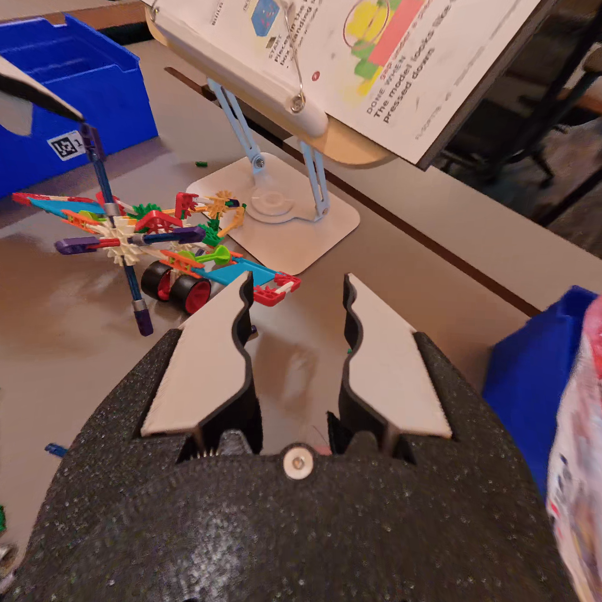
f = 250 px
### Tell me the distance from the viewpoint to the blue bin @ (81, 81). Report lengths in centimeters. Round it.
32 centimetres

### How far is point (160, 58) from me, looking through this camera? Report lengths in centimeters. Round it.
59 centimetres

### Say the depth of point (333, 248). Report lengths in centimeters. Round it.
34 centimetres

### As seen in the photo, which lies farther from the camera: point (589, 398) or point (466, 210)?
Point (466, 210)

### Find the real distance, not the image one, between point (589, 398) and point (304, 218). Report lengths in centimeters. Round it.
32 centimetres

### What depth does the camera see point (84, 536) at? Report lengths in centimeters. Round it.
4 centimetres

### Is point (318, 67) at less than 30 centimetres from the camera?
Yep

